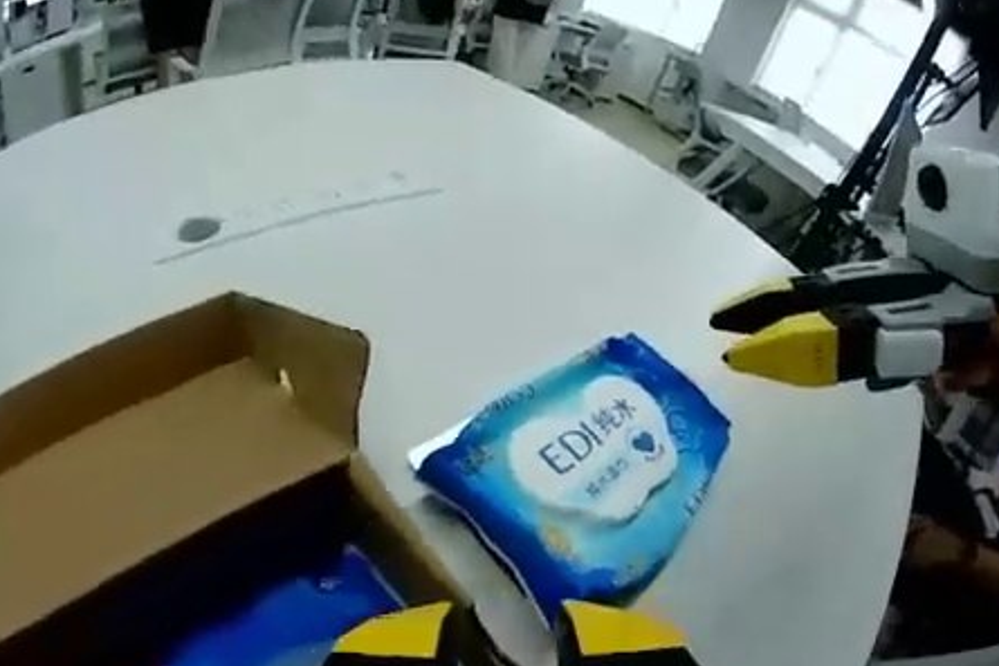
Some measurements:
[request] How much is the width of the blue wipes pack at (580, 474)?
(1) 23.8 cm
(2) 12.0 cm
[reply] 2
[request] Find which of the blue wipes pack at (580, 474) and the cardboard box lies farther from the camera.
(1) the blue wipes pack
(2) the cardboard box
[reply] 1
